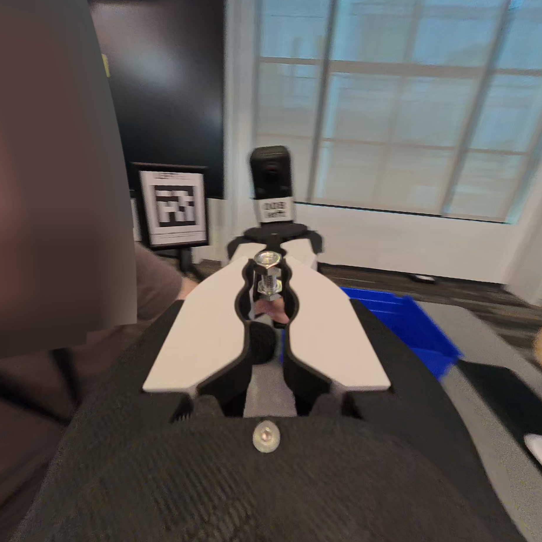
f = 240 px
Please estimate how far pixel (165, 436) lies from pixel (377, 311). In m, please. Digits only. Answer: 0.62
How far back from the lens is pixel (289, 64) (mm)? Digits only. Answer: 2421
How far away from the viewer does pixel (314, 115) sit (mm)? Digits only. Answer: 2555
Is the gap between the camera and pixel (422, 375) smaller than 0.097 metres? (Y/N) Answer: Y.
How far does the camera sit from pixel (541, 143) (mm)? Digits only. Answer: 2407
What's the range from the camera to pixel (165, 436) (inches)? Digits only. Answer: 2
